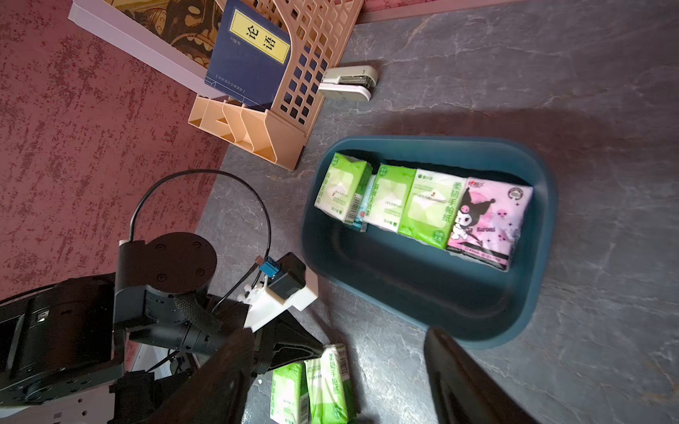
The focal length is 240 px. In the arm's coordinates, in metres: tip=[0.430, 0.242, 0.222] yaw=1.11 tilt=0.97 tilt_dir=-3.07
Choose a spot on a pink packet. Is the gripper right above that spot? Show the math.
Pink packet: pixel (489, 218)
Spot straight below the gripper: (447, 314)
Offset right in the picture ~ 0.051 m
Offset up in the picture ~ 0.080 m
Picture right, in the arm's axes = (cos(yaw), sin(yaw)) = (cos(1.11), sin(1.11)) = (0.445, 0.896)
Picture up, in the arm's axes = (-sin(yaw), cos(yaw)) = (-0.896, 0.445)
Move = offset right * picture right + offset up * picture up = 0.051 * (0.445, 0.896) + 0.080 * (-0.896, 0.445) = (-0.049, 0.081) m
Target = tip + move = (0.430, 0.242) + (-0.049, 0.081) = (0.381, 0.323) m
Length of the move = sqrt((-0.049)**2 + 0.081**2) = 0.095 m
Lined up (within 0.02 m)? 0.095 >= 0.02, so no
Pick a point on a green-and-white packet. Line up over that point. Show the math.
Green-and-white packet: pixel (331, 390)
Spot straight below the gripper: (447, 314)
Offset right in the picture ~ -0.145 m
Offset up in the picture ~ -0.089 m
Picture right, in the arm's axes = (cos(yaw), sin(yaw)) = (cos(1.11), sin(1.11)) = (0.445, 0.896)
Picture up, in the arm's axes = (-sin(yaw), cos(yaw)) = (-0.896, 0.445)
Move = offset right * picture right + offset up * picture up = -0.145 * (0.445, 0.896) + (-0.089) * (-0.896, 0.445) = (0.015, -0.170) m
Target = tip + move = (0.430, 0.242) + (0.015, -0.170) = (0.445, 0.072) m
Length of the move = sqrt(0.015**2 + (-0.170)**2) = 0.171 m
Already lined up (within 0.02 m)? 0.171 >= 0.02, so no
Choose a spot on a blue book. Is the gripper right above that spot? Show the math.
Blue book: pixel (251, 53)
Spot straight below the gripper: (447, 314)
Offset right in the picture ~ -0.233 m
Offset up in the picture ~ 0.370 m
Picture right, in the arm's axes = (cos(yaw), sin(yaw)) = (cos(1.11), sin(1.11)) = (0.445, 0.896)
Picture up, in the arm's axes = (-sin(yaw), cos(yaw)) = (-0.896, 0.445)
Move = offset right * picture right + offset up * picture up = -0.233 * (0.445, 0.896) + 0.370 * (-0.896, 0.445) = (-0.435, -0.044) m
Target = tip + move = (0.430, 0.242) + (-0.435, -0.044) = (-0.005, 0.198) m
Length of the move = sqrt((-0.435)**2 + (-0.044)**2) = 0.437 m
Lined up (within 0.02 m)? 0.437 >= 0.02, so no
